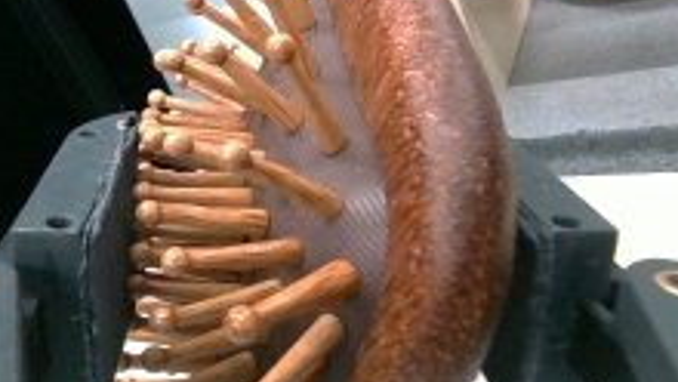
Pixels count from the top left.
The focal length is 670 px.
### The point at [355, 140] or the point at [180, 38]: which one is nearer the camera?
the point at [355, 140]

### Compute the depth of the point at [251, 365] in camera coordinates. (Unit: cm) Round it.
10 cm

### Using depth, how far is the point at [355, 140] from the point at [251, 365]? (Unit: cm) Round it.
3 cm

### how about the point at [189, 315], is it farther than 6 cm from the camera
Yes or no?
yes

